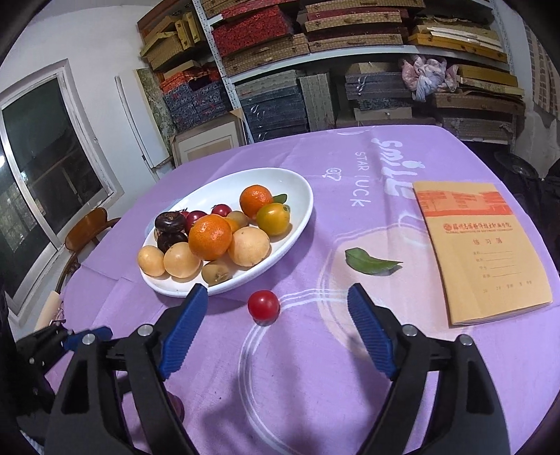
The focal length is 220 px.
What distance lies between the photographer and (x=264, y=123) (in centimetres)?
129.7

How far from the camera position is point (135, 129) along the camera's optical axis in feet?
3.917

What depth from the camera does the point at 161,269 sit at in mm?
235

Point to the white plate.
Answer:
[302, 214]

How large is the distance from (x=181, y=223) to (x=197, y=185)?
10.98 inches

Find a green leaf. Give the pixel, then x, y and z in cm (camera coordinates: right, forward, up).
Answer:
[372, 265], at (8.8, 19.0, -3.6)

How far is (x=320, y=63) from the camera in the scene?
1048 millimetres

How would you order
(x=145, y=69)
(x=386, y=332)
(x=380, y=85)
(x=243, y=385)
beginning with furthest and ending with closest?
(x=145, y=69), (x=380, y=85), (x=243, y=385), (x=386, y=332)

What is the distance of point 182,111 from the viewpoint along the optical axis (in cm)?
139.6

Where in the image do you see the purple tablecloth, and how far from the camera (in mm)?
[316,386], 126 mm

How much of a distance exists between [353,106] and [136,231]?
1240 mm

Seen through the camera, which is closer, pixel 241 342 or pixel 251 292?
pixel 241 342

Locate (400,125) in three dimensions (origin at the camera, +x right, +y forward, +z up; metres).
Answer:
(0.338, 0.493, 0.287)

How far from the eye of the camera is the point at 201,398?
133 millimetres

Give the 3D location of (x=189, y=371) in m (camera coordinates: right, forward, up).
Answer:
(-0.084, 0.156, -0.133)

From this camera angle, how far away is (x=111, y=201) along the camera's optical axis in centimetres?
113.1

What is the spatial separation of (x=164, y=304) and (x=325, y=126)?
1297 millimetres

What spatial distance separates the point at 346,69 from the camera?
1004 mm

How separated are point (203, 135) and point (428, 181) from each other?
141.8 centimetres

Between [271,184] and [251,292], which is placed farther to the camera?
[271,184]

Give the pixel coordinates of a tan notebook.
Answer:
(481, 249)
